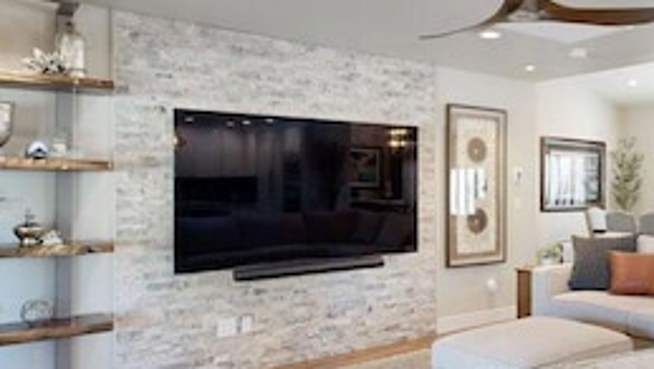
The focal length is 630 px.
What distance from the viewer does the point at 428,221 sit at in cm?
543

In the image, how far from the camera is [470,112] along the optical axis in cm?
564

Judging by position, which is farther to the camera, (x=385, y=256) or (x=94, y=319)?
(x=385, y=256)

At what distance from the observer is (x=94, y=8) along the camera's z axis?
14.0 feet

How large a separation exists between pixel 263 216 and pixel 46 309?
4.32ft

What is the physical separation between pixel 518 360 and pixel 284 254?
7.19 feet

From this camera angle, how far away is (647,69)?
21.5 feet

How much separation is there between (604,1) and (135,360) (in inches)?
142

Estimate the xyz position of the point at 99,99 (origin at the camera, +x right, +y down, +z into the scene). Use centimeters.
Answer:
(-128, -51, 428)

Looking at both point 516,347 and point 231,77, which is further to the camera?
point 231,77

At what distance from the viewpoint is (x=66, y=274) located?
4.16 m

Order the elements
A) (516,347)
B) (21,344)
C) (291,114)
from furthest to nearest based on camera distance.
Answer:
1. (291,114)
2. (21,344)
3. (516,347)

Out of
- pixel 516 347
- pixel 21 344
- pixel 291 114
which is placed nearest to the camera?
pixel 516 347

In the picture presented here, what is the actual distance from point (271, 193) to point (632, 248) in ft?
9.02

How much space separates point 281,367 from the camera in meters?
4.76

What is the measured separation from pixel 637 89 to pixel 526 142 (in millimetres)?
2806

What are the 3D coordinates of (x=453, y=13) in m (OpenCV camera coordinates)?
(0.79, -1.05, 3.77)

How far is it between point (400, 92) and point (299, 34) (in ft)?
3.50

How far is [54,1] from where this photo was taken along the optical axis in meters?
4.09

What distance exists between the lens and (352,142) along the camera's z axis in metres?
4.90

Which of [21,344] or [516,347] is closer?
[516,347]

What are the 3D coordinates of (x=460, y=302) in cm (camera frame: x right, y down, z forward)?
(126, 109, 566)

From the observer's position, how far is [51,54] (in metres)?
4.07
